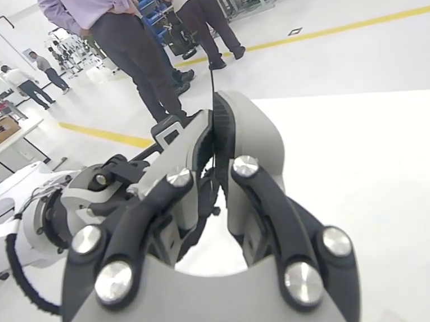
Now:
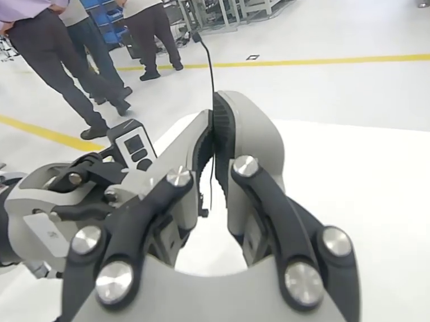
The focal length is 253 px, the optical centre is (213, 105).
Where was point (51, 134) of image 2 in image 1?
[117, 136]
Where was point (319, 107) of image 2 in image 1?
[378, 72]
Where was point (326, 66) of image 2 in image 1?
[382, 25]
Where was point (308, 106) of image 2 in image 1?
[364, 73]
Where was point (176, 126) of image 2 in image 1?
hidden
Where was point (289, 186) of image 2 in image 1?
[345, 163]
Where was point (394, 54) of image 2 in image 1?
out of view
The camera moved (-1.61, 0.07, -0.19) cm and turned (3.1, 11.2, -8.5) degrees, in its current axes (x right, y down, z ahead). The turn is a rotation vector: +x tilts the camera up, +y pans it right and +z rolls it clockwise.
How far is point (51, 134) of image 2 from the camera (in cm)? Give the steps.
Same point in image 1: (117, 136)
Lens distortion: small
Without the rotation = (117, 136) rotated by (-3.1, -11.2, 8.5) degrees = (49, 134)
Shift in x = 49 − 51 = -2 px, too small to triangulate
Depth ≈ 267.1 cm
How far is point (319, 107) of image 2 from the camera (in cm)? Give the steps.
Same point in image 1: (378, 72)
Lens distortion: small
Without the rotation = (378, 72) rotated by (-3.1, -11.2, 8.5) degrees = (316, 107)
Shift in x = 316 − 319 = -3 px, too small to triangulate
Depth ≈ 170.7 cm
